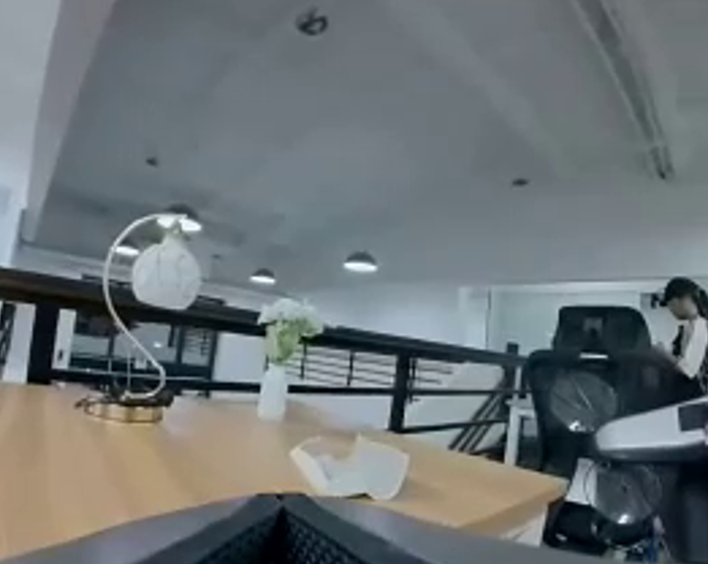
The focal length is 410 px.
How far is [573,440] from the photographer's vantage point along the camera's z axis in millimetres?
1421

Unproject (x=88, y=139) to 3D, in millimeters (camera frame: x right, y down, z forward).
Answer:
(-3216, -1818, 4248)

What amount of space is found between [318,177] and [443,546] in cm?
559.1

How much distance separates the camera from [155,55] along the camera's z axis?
3.15 metres

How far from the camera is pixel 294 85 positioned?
146.61 inches

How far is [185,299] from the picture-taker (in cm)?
71.3

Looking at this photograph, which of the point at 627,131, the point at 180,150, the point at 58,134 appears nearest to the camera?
the point at 58,134

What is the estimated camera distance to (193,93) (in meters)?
3.72

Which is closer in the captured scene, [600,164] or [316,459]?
[316,459]

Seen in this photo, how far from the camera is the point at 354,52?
10.899 feet

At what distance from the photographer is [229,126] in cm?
430.9

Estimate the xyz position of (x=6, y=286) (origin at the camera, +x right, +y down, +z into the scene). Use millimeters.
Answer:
(-794, 5, 739)

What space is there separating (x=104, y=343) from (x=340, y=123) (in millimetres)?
5660

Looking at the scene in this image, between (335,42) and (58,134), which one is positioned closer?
(58,134)

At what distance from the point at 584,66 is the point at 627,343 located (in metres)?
3.05

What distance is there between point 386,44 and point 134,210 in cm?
433.2

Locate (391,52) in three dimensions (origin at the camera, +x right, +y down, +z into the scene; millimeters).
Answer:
(377, -1963, 3318)

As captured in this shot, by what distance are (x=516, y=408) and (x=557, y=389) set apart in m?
0.98

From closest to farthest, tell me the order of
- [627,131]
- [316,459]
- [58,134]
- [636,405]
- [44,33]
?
[316,459] < [636,405] < [58,134] < [44,33] < [627,131]

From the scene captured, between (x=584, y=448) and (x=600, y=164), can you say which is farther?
(x=600, y=164)

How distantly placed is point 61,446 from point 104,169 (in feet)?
18.57

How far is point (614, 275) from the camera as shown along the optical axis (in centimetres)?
503.0

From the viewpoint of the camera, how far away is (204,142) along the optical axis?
4588 millimetres
